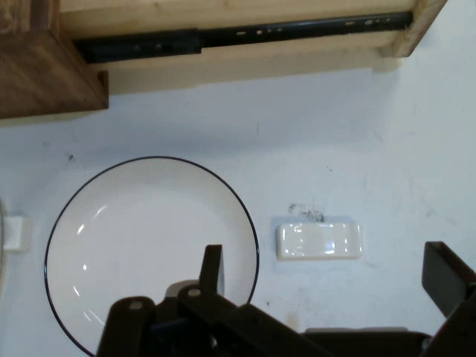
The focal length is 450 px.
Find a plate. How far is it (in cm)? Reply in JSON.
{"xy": [131, 236], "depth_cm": 41.4}
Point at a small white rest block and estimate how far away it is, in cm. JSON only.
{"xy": [301, 241], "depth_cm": 40.0}
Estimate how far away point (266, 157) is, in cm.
43.5
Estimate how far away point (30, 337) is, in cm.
39.8
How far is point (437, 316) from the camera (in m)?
0.391
